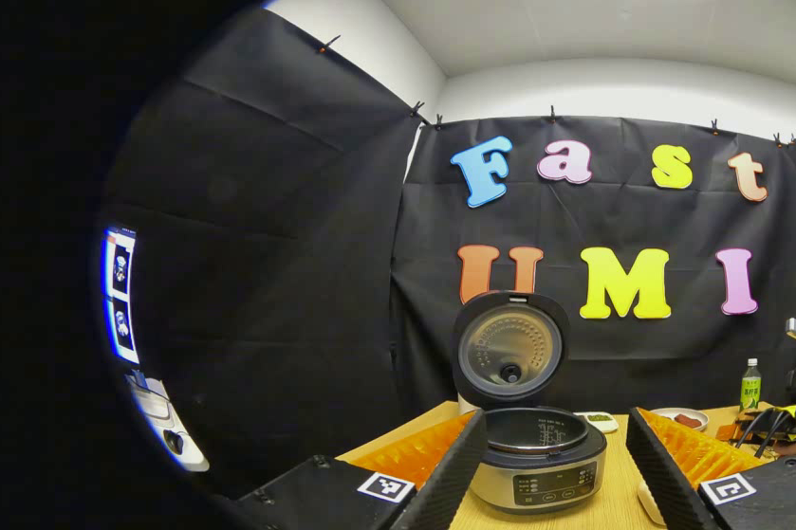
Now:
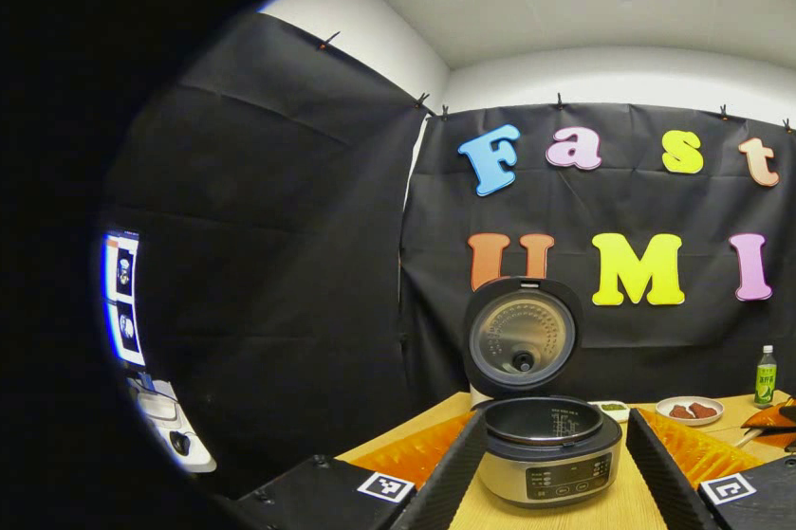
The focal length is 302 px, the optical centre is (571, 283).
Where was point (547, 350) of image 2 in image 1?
[534, 362]
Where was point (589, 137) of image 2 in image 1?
[580, 150]
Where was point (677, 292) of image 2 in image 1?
[664, 306]
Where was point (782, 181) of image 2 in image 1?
[770, 196]
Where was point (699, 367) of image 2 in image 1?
[684, 379]
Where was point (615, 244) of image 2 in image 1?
[603, 258]
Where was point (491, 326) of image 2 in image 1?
[480, 338]
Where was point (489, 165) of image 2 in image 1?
[480, 176]
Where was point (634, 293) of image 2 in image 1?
[621, 307]
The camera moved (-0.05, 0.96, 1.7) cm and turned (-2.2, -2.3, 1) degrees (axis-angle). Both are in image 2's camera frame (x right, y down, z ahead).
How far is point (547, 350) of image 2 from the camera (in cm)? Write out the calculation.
Same point in image 1: (534, 362)
Lens distortion: too large to triangulate
Estimated depth ≈ 56.5 cm
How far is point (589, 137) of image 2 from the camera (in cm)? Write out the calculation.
Same point in image 1: (580, 150)
Lens distortion: too large to triangulate
Estimated depth ≈ 115.9 cm
